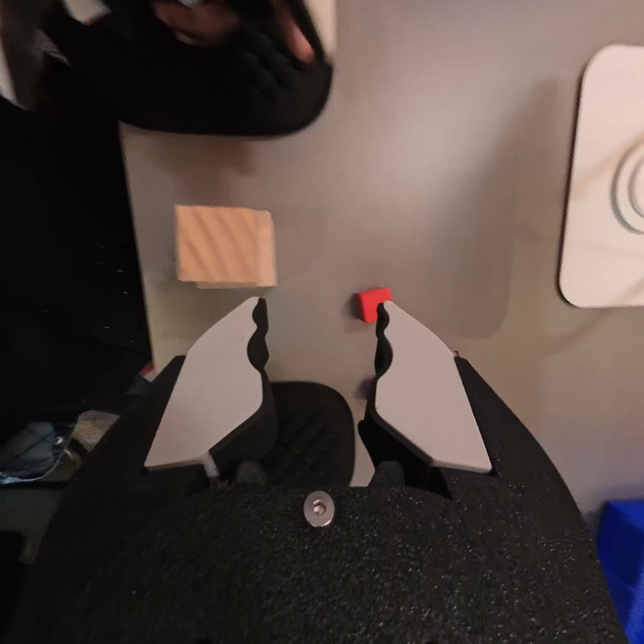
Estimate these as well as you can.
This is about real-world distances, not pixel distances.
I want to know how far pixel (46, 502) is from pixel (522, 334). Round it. 52cm
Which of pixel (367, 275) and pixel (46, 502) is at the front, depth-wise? pixel (367, 275)
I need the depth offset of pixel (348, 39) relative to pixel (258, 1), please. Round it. 7cm
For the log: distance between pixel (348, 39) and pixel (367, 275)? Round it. 19cm
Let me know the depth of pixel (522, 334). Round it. 27cm
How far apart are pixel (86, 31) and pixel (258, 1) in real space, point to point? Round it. 13cm
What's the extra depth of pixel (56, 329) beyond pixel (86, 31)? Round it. 4cm
